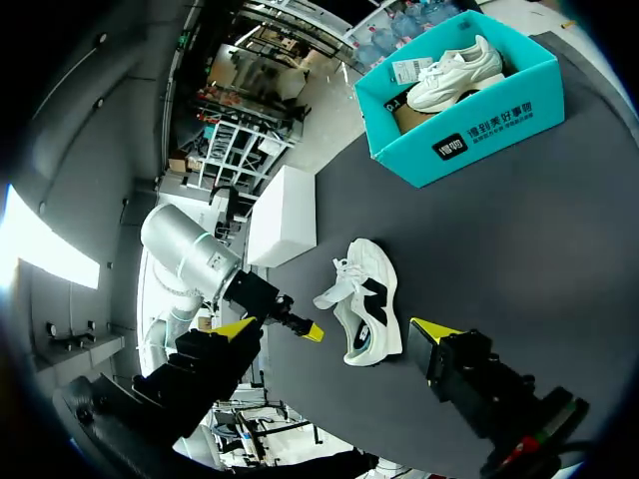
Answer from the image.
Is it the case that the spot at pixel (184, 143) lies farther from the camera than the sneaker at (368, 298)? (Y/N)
Y

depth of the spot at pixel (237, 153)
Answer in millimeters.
Around 3799 millimeters

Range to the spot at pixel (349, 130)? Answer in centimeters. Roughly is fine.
Around 206 centimeters

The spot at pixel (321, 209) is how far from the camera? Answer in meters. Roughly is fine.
Around 0.74 meters

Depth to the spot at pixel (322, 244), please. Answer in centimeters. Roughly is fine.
Around 69 centimeters

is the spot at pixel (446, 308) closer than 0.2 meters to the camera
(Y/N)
N

